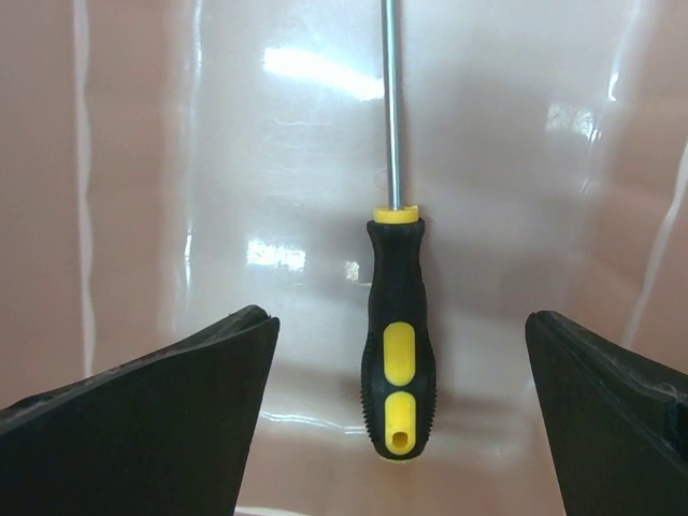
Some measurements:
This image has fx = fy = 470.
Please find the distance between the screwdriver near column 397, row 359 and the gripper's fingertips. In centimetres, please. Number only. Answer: 3.2
